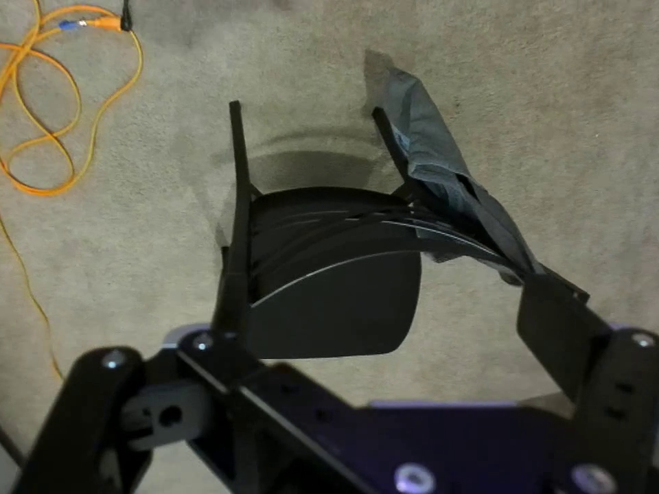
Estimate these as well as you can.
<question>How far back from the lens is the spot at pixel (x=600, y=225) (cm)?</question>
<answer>182 centimetres</answer>
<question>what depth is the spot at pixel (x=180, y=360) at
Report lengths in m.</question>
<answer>0.11 metres</answer>
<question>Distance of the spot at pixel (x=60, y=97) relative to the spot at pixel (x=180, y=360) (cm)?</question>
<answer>135 centimetres</answer>
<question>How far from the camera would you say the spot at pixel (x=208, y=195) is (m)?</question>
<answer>1.45 metres</answer>
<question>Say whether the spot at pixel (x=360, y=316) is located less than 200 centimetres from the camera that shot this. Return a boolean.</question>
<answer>true</answer>
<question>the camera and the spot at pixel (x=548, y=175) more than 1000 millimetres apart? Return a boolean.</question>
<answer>true</answer>
